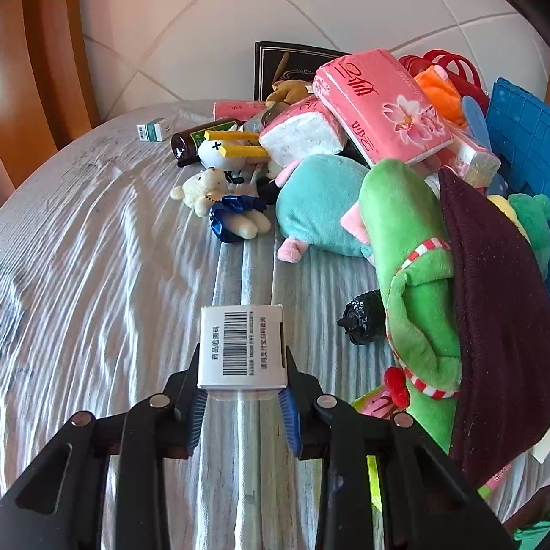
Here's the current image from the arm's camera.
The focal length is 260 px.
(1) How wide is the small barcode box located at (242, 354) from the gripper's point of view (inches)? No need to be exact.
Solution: 1
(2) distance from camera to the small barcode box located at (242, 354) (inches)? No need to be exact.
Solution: 3
